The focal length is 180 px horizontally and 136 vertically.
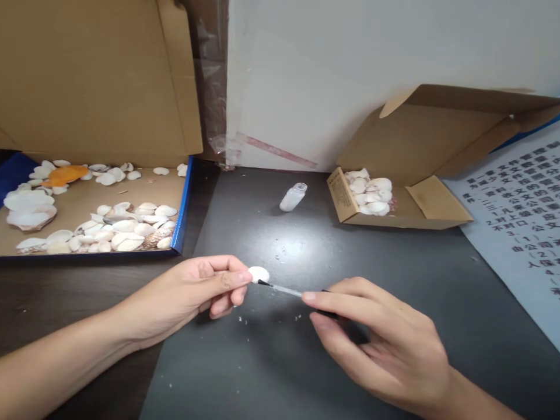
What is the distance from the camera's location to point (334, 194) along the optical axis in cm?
33.7

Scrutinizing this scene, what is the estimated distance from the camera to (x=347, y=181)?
317 mm

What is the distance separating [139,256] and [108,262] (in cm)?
3.7

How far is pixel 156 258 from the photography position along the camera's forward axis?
21.0 centimetres

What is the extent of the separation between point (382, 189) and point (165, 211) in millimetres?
302

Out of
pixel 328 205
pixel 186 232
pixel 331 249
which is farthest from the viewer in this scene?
pixel 328 205

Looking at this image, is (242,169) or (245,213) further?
(242,169)

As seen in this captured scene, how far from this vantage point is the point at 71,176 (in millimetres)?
229

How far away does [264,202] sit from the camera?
304 millimetres

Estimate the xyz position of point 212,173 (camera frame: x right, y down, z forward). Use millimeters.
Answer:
(-122, -88, 315)

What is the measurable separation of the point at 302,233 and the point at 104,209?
28.0cm

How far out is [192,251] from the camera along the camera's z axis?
0.223 metres

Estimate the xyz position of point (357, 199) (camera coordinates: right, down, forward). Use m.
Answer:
(0.108, -0.021, 0.289)

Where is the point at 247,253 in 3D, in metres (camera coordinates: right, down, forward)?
(-0.044, 0.076, 0.240)

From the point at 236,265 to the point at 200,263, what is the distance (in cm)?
3.6

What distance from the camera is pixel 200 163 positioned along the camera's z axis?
32.3 centimetres

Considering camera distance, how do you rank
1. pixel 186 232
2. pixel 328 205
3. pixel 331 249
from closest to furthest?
pixel 186 232 → pixel 331 249 → pixel 328 205

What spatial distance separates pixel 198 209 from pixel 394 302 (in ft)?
0.812

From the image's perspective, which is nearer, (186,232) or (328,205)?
(186,232)

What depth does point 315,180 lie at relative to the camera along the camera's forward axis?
1.220 ft

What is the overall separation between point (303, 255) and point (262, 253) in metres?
0.056

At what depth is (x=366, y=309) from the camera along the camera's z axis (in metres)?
0.121

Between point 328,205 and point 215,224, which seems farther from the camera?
point 328,205
